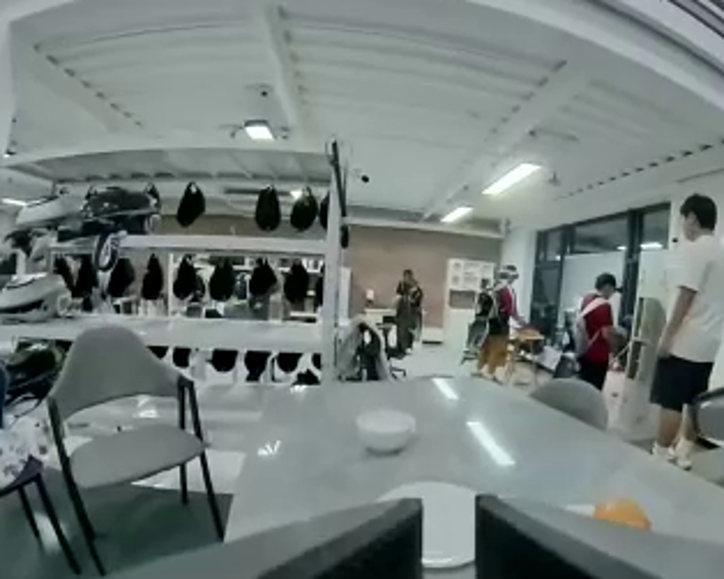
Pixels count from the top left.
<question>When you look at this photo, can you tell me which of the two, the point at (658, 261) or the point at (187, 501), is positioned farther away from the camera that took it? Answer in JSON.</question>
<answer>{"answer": "point at (658, 261)"}</answer>
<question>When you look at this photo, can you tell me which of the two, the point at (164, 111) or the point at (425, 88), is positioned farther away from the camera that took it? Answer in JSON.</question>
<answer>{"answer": "point at (164, 111)"}</answer>
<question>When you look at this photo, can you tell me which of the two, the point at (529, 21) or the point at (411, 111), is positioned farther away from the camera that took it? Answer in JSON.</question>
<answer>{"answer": "point at (411, 111)"}</answer>
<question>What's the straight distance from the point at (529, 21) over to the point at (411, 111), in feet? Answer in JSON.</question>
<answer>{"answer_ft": 5.9}</answer>
